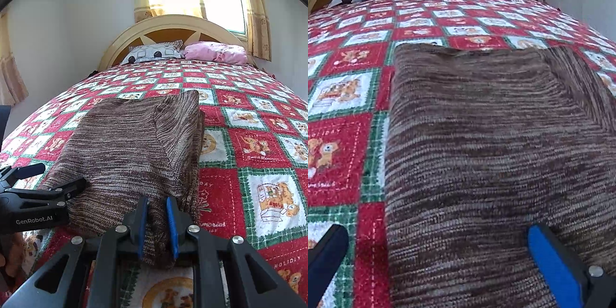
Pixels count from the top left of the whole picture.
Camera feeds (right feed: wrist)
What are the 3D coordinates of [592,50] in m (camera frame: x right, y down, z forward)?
(0.342, -0.267, 0.433)

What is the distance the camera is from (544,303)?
76 mm

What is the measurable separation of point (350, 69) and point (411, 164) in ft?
0.693

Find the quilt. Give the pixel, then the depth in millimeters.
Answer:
[316, 150], 142 millimeters

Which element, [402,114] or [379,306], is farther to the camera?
[402,114]

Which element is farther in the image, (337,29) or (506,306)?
(337,29)

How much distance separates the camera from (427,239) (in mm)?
89

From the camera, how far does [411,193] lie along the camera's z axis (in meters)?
0.102

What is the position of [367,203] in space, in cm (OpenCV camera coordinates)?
(-5.6, 2.9, 11.7)

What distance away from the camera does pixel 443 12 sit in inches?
20.88

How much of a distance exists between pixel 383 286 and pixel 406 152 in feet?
0.237

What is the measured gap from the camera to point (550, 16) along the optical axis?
2.229 feet

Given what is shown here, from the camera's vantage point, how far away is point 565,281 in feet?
0.215

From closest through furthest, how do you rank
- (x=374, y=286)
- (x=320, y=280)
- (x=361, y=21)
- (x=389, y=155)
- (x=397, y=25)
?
(x=320, y=280)
(x=374, y=286)
(x=389, y=155)
(x=397, y=25)
(x=361, y=21)

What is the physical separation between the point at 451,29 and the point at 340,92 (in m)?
0.297

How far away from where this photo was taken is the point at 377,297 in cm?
8.1

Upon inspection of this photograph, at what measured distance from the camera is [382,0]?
0.775 meters

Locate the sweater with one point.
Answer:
(488,192)

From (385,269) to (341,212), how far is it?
0.149 ft
